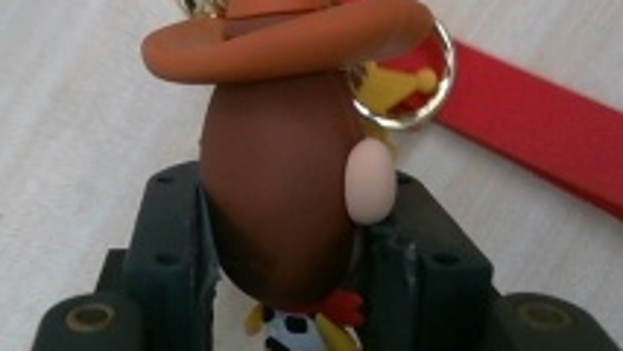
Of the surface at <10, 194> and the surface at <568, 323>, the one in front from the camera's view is the surface at <568, 323>.
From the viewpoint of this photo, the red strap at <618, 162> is 129 mm away.
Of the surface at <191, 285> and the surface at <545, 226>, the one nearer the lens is the surface at <191, 285>.
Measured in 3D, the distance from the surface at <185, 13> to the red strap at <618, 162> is 90 mm.
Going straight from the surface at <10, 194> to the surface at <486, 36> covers 106 mm.
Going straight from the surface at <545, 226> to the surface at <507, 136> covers 22 mm.
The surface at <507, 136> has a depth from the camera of 128 mm.
